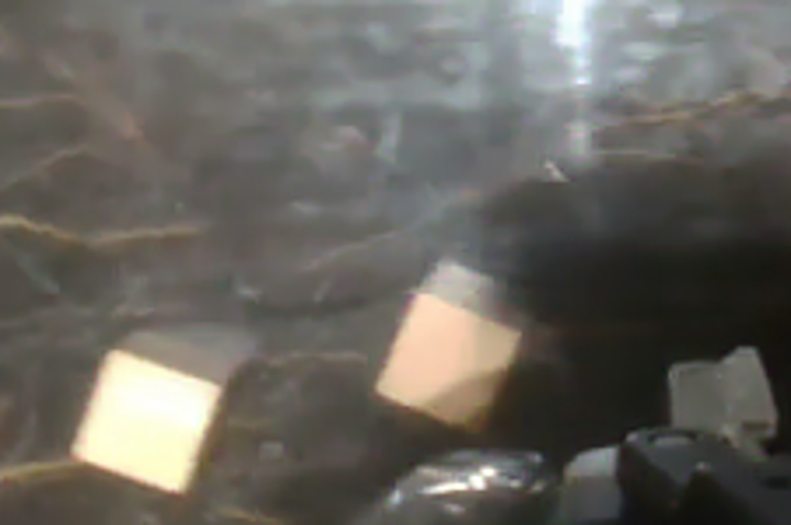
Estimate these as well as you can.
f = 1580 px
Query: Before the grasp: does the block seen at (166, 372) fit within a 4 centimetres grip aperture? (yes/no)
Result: yes
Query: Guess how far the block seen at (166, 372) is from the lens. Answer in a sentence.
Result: The camera depth at the block seen at (166, 372) is 27.5 centimetres.
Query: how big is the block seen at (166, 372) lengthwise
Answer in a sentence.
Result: The estimate for the length of the block seen at (166, 372) is 3.1 centimetres.
